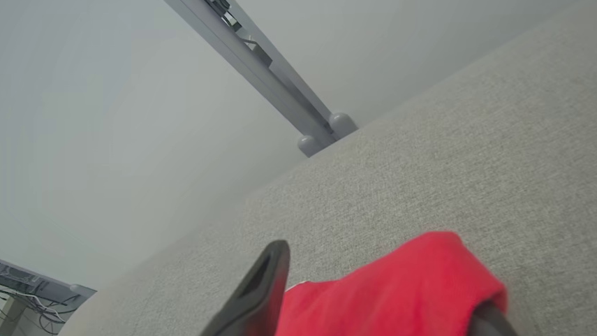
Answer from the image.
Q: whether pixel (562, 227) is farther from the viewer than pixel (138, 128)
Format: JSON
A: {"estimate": false}
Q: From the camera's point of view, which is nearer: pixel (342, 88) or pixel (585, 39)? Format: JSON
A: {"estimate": "pixel (585, 39)"}
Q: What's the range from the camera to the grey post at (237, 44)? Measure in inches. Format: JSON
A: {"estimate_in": 22.6}
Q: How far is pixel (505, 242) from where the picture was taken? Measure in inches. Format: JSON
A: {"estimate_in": 6.3}
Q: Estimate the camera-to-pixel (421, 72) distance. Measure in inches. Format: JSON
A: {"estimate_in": 22.3}
